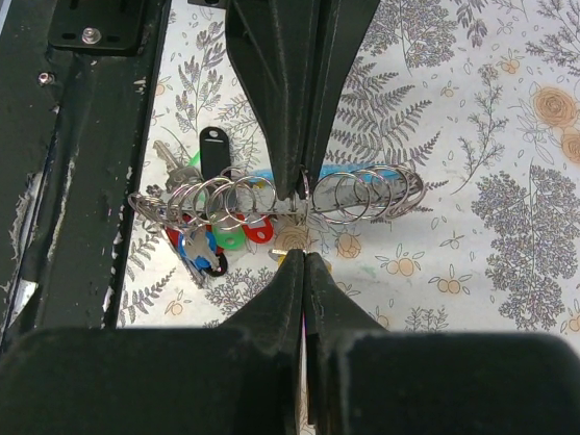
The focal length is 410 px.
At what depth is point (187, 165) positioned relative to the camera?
0.31 metres

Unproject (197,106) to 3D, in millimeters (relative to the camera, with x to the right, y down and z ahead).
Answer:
(-73, -87, 322)

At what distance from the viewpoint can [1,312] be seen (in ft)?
0.88

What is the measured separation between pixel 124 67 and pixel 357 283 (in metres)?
0.25

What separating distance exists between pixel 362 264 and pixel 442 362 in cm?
25.9

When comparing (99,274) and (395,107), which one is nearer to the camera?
(99,274)

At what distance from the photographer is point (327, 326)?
0.266 feet

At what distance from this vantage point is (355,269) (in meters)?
0.29

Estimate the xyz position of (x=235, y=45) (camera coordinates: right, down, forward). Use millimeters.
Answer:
(-23, -74, 175)

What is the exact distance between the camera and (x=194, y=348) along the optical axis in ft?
0.11

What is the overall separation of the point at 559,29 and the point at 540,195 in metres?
0.17

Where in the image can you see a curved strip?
[366, 195]

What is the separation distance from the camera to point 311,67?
0.445ft

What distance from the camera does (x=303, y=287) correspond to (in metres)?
0.11

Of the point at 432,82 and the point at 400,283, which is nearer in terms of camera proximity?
the point at 400,283

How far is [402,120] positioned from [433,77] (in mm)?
52

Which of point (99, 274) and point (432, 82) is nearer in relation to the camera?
point (99, 274)

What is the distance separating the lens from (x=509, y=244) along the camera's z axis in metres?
0.29
